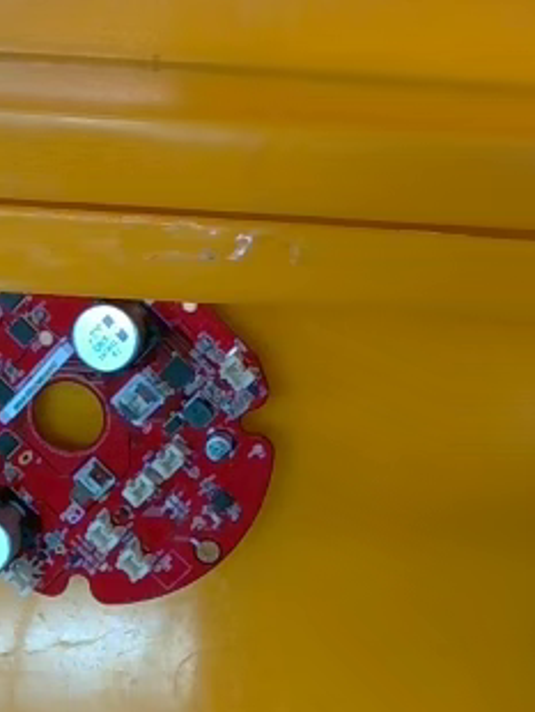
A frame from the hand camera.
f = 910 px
Looking through the camera, point (478, 28) is about 20.8 centimetres away.
The distance between the lens and point (377, 226) is 15.8 centimetres.
From the camera's viewpoint, the farther of point (228, 687) and point (8, 97) is point (228, 687).
